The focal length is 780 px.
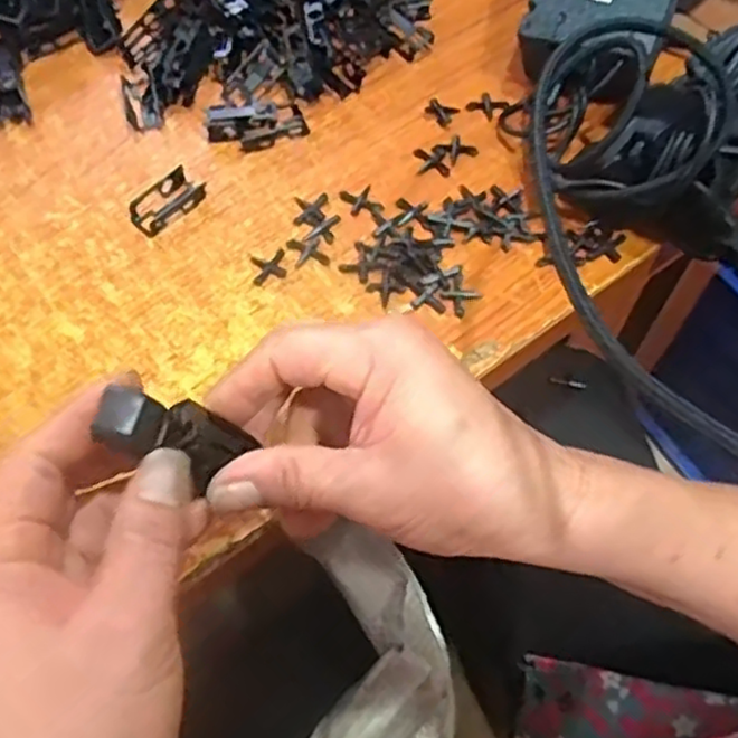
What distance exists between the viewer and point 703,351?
0.861 meters

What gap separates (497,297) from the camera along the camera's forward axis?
0.388 m

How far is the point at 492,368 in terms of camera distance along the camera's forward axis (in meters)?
0.372

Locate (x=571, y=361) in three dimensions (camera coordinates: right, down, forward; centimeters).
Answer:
(13.5, -0.5, 52.2)

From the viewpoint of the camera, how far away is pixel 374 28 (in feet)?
1.548

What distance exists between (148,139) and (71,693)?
1.067ft

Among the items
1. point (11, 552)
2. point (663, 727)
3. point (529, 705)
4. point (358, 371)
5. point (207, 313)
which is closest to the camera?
point (11, 552)

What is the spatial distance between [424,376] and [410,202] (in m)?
0.186

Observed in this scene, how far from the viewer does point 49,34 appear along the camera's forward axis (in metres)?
0.477

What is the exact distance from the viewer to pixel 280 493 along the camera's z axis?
0.270 meters

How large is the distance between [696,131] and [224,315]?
23.9 cm

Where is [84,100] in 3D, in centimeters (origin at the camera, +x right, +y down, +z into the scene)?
(-16.7, -15.7, 46.0)

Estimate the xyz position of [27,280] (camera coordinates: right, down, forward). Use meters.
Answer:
(-0.172, -0.045, 0.395)

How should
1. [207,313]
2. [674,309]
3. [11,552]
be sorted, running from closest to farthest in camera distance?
[11,552] → [207,313] → [674,309]

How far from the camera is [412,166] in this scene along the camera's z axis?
0.432 m

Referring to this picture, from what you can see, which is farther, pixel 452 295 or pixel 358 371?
pixel 452 295

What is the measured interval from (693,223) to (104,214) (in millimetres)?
299

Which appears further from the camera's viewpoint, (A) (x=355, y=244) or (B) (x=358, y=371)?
(A) (x=355, y=244)

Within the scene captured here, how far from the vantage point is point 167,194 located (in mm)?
420

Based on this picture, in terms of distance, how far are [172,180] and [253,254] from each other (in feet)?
0.215

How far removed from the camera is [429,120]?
0.448m

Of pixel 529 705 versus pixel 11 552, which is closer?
pixel 11 552

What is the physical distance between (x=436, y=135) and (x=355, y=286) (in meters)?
0.112
